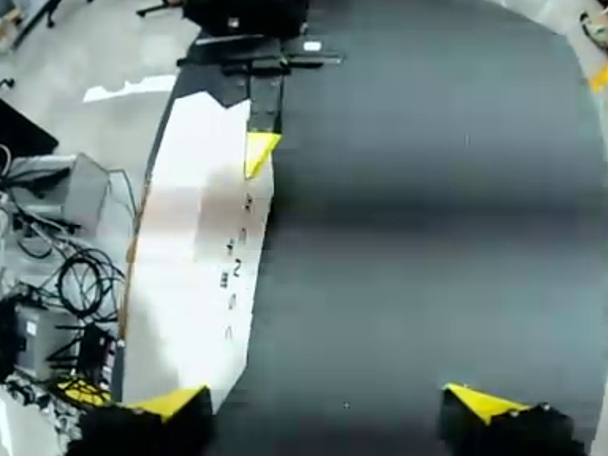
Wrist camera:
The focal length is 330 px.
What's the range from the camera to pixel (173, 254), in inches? 7.1 in
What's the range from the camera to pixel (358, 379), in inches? 13.0 in
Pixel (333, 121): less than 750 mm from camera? yes
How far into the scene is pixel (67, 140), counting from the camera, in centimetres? 131.1 cm
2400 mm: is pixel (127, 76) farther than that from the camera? no
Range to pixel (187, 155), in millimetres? 186 mm
